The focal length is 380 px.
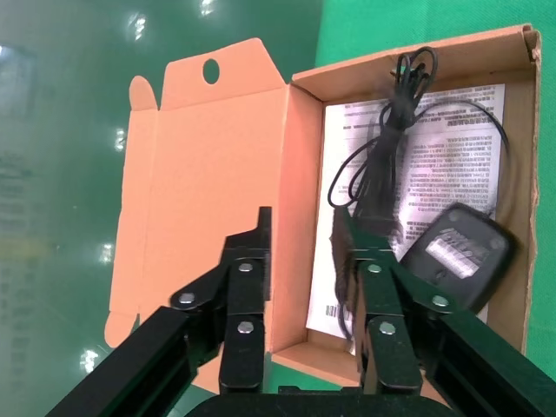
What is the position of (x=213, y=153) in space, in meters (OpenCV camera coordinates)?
(-0.062, -0.053, 0.366)

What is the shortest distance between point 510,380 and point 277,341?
241 millimetres

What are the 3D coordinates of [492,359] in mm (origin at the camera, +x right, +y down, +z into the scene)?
(50, 35, 86)

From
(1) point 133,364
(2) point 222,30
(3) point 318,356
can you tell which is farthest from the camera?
(2) point 222,30

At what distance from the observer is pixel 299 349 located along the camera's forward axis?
30.9cm

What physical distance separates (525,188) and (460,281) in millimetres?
72

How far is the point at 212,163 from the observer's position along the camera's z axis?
0.36 m

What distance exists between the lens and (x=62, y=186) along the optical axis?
604 millimetres

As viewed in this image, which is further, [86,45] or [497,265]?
[86,45]

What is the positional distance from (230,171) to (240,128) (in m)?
0.04

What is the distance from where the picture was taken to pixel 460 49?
0.23 meters

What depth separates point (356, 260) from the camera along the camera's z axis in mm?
126

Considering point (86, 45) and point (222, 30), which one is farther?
point (86, 45)

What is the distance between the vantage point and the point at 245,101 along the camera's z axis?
350 millimetres

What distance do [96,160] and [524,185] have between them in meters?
0.52

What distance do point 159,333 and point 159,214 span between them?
1.091 feet

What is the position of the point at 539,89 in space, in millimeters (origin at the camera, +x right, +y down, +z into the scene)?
(159, -72, 228)

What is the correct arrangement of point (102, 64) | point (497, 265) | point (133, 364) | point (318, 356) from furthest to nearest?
1. point (102, 64)
2. point (318, 356)
3. point (497, 265)
4. point (133, 364)

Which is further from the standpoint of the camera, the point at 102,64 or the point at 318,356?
the point at 102,64

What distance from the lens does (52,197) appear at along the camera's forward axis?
2.042 feet

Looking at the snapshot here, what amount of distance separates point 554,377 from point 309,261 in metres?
0.18

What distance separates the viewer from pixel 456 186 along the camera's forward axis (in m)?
0.25

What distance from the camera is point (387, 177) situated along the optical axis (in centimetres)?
27.4
